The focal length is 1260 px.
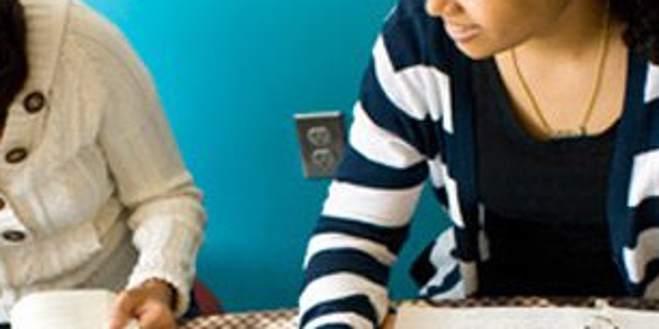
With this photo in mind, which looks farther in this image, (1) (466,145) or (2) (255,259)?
(2) (255,259)

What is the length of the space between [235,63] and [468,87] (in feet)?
1.99

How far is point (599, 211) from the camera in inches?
50.5

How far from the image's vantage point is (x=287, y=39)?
1.76 metres

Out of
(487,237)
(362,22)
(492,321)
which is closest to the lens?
(492,321)

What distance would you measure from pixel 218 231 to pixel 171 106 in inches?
9.7

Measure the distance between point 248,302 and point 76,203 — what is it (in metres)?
0.70

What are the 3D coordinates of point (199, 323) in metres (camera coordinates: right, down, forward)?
(-0.13, 0.16, 1.25)

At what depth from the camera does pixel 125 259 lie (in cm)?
158

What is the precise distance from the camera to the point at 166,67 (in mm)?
1802

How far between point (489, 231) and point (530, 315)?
24cm

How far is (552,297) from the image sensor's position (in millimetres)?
1274

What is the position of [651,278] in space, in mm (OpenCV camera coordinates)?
(326, 116, 1308)

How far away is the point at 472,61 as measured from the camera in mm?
1254

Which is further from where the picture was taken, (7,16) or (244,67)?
(244,67)

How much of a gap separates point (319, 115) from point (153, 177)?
0.39 meters

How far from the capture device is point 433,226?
1931 mm

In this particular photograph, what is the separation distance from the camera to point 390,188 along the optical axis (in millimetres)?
1269

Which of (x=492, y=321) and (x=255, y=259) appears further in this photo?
(x=255, y=259)

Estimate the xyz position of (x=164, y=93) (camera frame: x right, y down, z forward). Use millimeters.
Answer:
(-239, -103, 1825)

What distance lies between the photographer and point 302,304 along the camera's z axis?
1183mm

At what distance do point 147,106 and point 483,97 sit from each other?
0.42 m

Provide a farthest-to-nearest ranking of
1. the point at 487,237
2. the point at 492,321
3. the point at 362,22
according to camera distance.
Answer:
1. the point at 362,22
2. the point at 487,237
3. the point at 492,321
